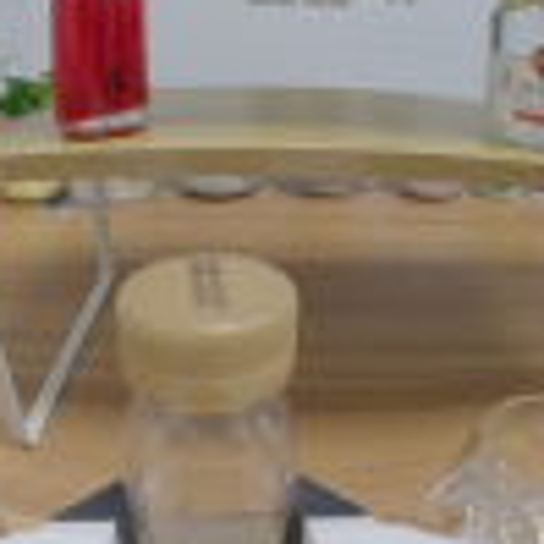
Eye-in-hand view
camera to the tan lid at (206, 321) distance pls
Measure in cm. Approx. 8.1 cm.
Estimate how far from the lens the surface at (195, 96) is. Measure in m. Approx. 0.286 m.
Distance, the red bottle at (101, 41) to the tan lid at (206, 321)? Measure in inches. Approx. 4.9 in.
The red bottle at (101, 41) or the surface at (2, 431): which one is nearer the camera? The red bottle at (101, 41).
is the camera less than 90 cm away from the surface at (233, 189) Yes.
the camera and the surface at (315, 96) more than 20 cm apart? Yes.
